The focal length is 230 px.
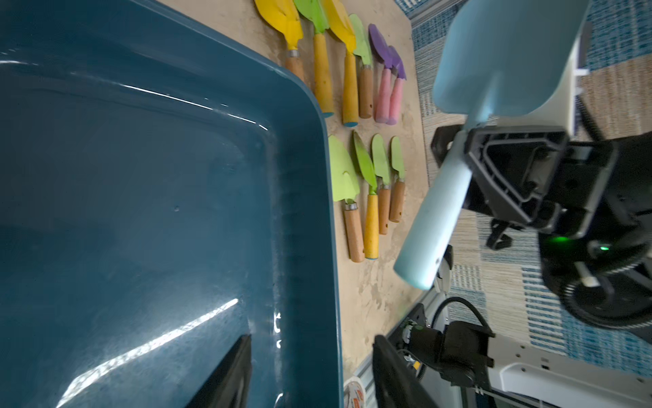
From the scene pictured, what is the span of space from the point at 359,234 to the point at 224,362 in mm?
291

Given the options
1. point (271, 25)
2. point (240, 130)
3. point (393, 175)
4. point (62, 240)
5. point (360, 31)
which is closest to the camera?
point (62, 240)

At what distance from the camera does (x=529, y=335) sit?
0.60m

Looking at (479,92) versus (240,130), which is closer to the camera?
(479,92)

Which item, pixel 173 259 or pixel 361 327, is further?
pixel 361 327

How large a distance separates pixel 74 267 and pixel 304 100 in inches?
8.17

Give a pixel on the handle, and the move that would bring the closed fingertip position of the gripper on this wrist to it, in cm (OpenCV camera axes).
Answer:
(434, 219), offset (7.9, -3.7, 5.8)

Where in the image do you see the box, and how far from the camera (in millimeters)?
[140,176], 170 millimeters

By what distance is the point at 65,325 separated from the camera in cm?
14.2

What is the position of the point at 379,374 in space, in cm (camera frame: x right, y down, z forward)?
(2.3, 6.1, 8.3)

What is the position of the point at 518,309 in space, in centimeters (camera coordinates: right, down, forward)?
(54.2, 27.9, 60.9)

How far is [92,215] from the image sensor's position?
0.15 metres

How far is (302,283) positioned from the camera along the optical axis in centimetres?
24.8

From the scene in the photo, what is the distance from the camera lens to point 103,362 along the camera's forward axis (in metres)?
0.15

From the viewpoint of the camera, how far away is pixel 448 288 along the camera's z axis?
0.63m

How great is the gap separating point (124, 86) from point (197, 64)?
2.07 inches

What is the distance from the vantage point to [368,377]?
368 millimetres

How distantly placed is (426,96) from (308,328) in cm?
72.7

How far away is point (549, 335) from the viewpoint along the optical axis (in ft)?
1.89
